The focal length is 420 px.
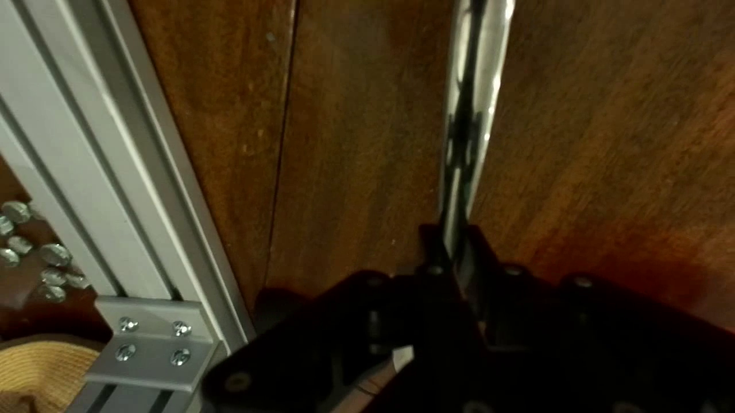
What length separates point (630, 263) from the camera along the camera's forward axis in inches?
10.07

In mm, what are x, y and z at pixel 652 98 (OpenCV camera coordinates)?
(132, -51, 198)

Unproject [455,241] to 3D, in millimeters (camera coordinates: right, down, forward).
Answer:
(33, 13, 164)

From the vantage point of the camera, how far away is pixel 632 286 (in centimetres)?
26.6

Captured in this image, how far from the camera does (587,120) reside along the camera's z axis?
20.8 cm

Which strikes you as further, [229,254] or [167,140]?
[229,254]

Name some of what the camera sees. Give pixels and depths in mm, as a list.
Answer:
- grey metal spoon (476, 97): 134 mm

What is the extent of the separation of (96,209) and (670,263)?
1.092 feet

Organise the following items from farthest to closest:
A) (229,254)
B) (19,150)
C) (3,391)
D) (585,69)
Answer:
(3,391)
(229,254)
(19,150)
(585,69)

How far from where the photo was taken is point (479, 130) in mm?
141

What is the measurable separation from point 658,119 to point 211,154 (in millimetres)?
238

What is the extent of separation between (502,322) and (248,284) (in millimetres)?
240

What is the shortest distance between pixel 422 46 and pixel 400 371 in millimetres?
156

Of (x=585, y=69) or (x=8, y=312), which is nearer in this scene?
(x=585, y=69)

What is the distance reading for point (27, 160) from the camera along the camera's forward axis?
220mm

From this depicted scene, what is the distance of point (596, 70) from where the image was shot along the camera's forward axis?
7.61 inches

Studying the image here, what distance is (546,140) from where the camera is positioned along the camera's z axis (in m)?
0.217

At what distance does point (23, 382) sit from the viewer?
0.368 meters
